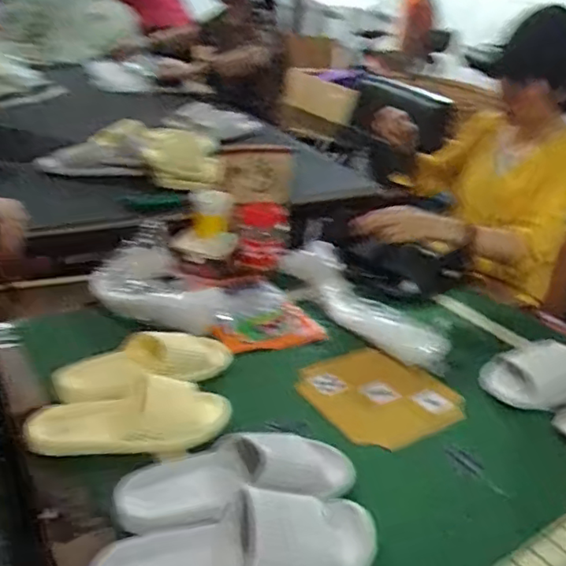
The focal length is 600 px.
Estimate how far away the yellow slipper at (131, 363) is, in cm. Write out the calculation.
Opposite edges: (52, 383), (228, 348)
True size across the line of sight: about 26.2 cm
Apparent size = sqrt((228 - 52)^2 + (383 - 348)^2) = 179 px
Depth = focal length * true size / apparent size = 600 * 26.2 / 179 = 87.8 cm
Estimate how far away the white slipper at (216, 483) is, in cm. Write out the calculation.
Opposite edges: (112, 506), (351, 460)
True size across the line of sight: about 28.5 cm
Apparent size = sqrt((351 - 112)^2 + (506 - 460)^2) = 243 px
Depth = focal length * true size / apparent size = 600 * 28.5 / 243 = 70.4 cm
